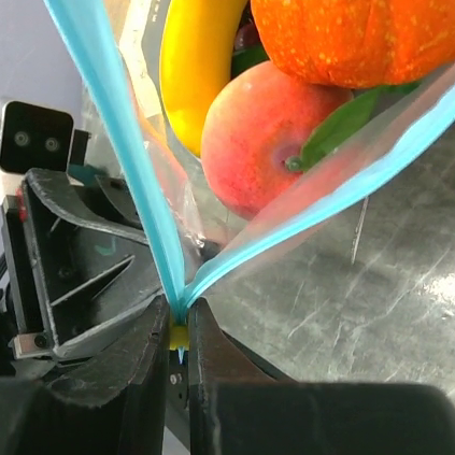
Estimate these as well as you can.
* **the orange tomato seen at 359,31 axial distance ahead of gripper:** 60 mm
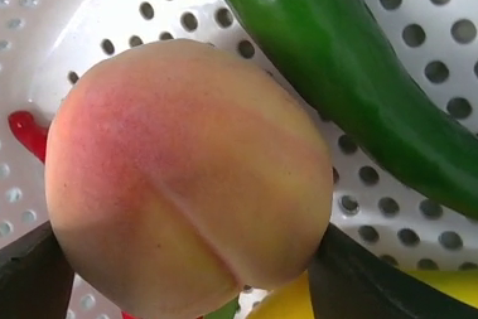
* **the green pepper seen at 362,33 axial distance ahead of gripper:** 14 mm
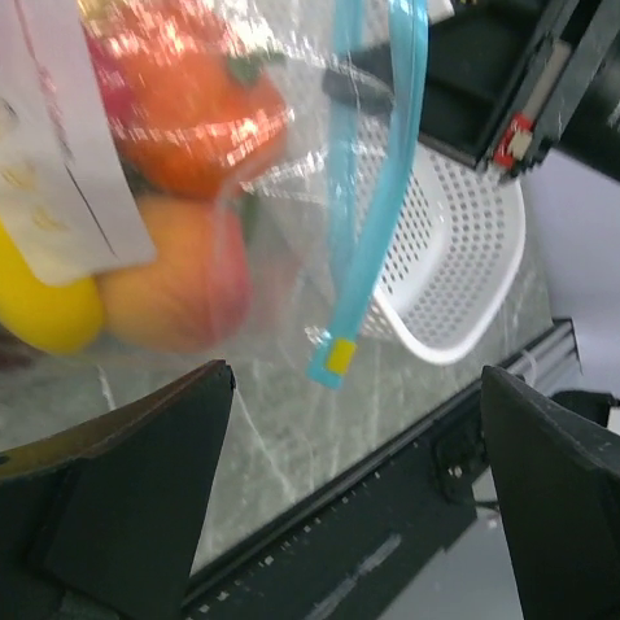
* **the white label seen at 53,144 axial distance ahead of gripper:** 51 mm
